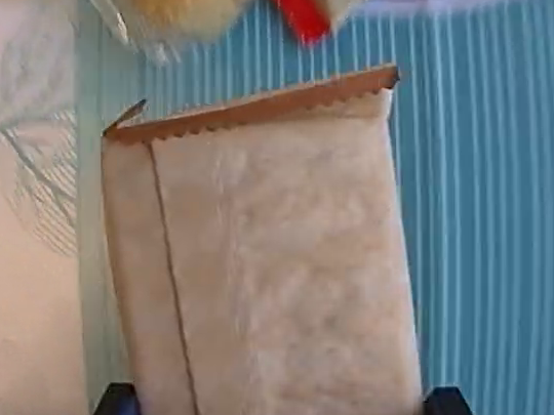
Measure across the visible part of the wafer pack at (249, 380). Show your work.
True size ≈ 5.2 cm
Edge pixels: (136, 392), (419, 364)
Size in the image = √((419 − 136)² + (392 − 364)²) = 284 px
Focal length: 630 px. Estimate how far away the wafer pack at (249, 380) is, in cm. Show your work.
Distance from the camera = focal length × true size ÷ size in the image = 630 × 5.2 ÷ 284 = 11.5 cm
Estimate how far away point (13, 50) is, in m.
0.223
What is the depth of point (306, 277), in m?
0.110
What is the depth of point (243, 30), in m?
0.195
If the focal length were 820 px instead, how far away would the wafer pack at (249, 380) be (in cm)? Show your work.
Distance from the camera = focal length × true size ÷ size in the image = 820 × 5.2 ÷ 284 = 15.0 cm
